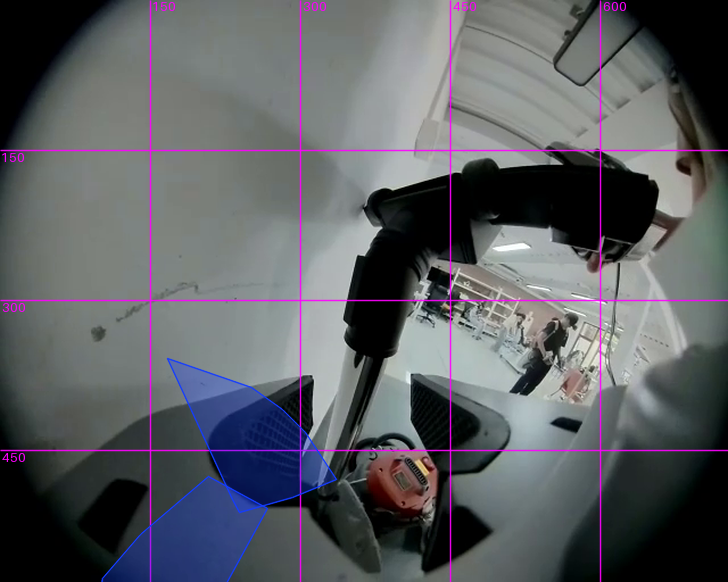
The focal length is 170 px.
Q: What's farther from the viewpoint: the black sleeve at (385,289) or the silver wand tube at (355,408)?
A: the silver wand tube
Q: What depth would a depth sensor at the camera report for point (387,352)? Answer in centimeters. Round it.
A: 11 cm
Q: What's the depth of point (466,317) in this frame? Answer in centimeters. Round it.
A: 489 cm
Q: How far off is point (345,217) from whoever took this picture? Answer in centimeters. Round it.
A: 18 cm
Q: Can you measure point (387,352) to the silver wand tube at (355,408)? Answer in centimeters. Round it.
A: 6 cm
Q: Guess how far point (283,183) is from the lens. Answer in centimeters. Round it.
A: 8 cm
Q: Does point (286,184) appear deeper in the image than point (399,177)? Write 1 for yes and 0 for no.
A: 0
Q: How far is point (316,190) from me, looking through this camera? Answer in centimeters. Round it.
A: 11 cm
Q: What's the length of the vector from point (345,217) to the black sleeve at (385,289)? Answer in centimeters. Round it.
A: 12 cm
